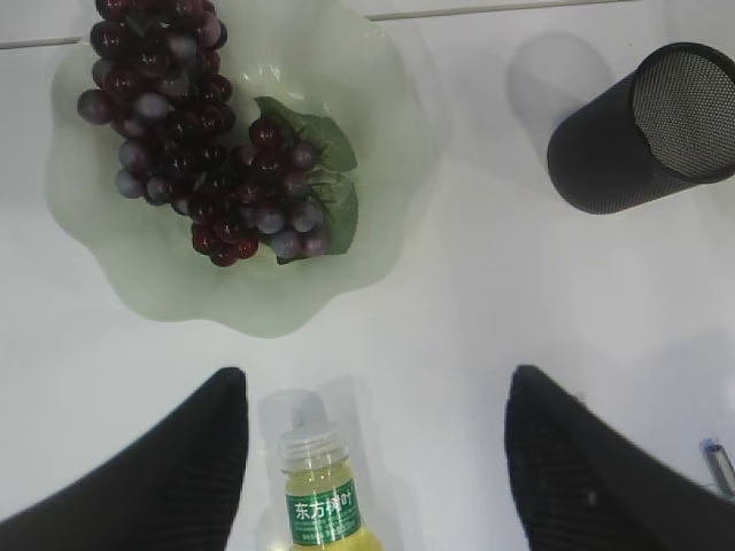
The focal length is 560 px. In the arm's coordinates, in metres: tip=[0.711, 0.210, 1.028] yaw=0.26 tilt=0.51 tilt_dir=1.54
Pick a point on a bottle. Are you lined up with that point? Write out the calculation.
Bottle: pixel (325, 519)
Where the gripper would land: (308, 350)
Error right in the image ≈ 0.009 m
Error up in the image ≈ -0.089 m
Image right, in the arm's axes = (cos(yaw), sin(yaw)) = (cos(0.26), sin(0.26)) = (0.966, 0.257)
Image up, in the arm's axes = (-sin(yaw), cos(yaw)) = (-0.257, 0.966)
Move = error right × image right + error up × image up = 0.009 × (0.966, 0.257) + (-0.089) × (-0.257, 0.966) = (0.032, -0.084) m
Target = tip + move = (0.711, 0.210) + (0.032, -0.084) = (0.743, 0.126) m
Distance to move = √(0.032² + (-0.084)²) = 0.090 m
Lined up (within 0.02 m)? 0.090 ≥ 0.02, so no
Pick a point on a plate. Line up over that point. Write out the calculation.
Plate: pixel (312, 54)
Where the gripper would land: (308, 350)
Error right in the image ≈ -0.003 m
Error up in the image ≈ 0.192 m
Image right, in the arm's axes = (cos(yaw), sin(yaw)) = (cos(0.26), sin(0.26)) = (0.966, 0.257)
Image up, in the arm's axes = (-sin(yaw), cos(yaw)) = (-0.257, 0.966)
Move = error right × image right + error up × image up = -0.003 × (0.966, 0.257) + 0.192 × (-0.257, 0.966) = (-0.052, 0.185) m
Target = tip + move = (0.711, 0.210) + (-0.052, 0.185) = (0.659, 0.395) m
Distance to move = √((-0.052)² + 0.185²) = 0.192 m
Lined up to begin with (within 0.02 m)? 0.192 ≥ 0.02, so no
